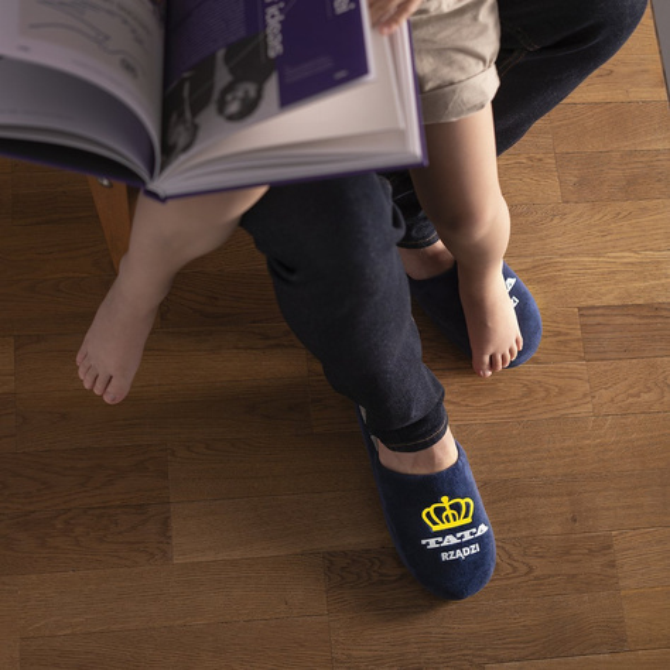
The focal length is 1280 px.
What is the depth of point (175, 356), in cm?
153.7
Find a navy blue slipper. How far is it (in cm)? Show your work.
Pixel: (437, 525)
Endpoints: (359, 410), (479, 590)
Span in the image = √((479 - 359)² + (590 - 410)²) = 216 px
Physical span ≈ 24.6 cm
Distance = focal length · physical span / span in the image = 1280 · 24.6 / 216 = 145.8 cm
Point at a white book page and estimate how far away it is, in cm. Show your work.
Pixel: (315, 119)
Endpoints: (157, 181), (412, 96)
Span in the image = √((412 - 157)² + (181 - 96)²) = 269 px
Physical span ≈ 21.2 cm
Distance = focal length · physical span / span in the image = 1280 · 21.2 / 269 = 100.9 cm
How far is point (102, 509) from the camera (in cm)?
146.8
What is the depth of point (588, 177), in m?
1.659
